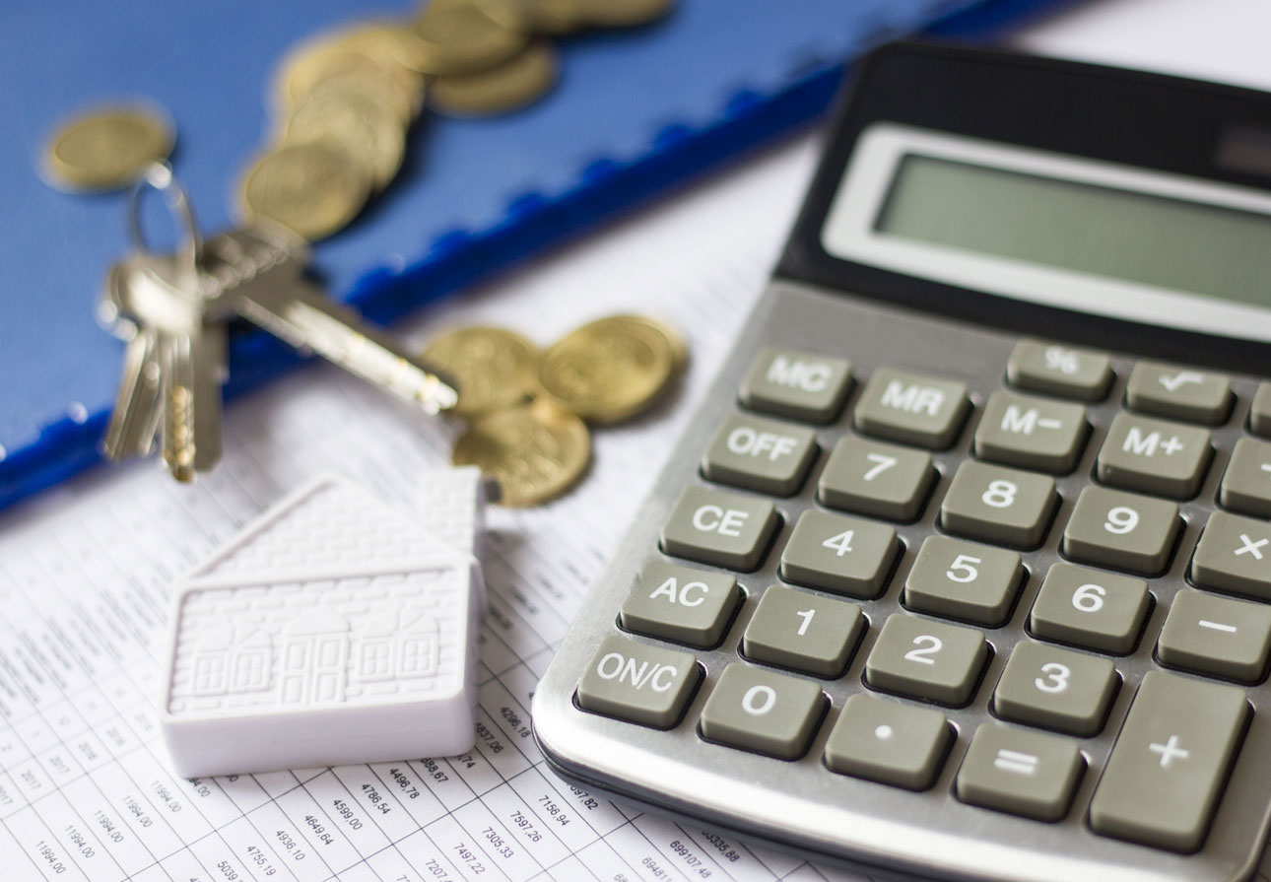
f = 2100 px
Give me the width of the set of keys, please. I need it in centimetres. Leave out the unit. 5.9
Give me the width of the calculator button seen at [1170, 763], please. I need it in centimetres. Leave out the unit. 1.5
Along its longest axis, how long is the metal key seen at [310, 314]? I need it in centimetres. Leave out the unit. 5.0
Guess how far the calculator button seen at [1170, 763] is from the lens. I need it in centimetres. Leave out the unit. 27.1
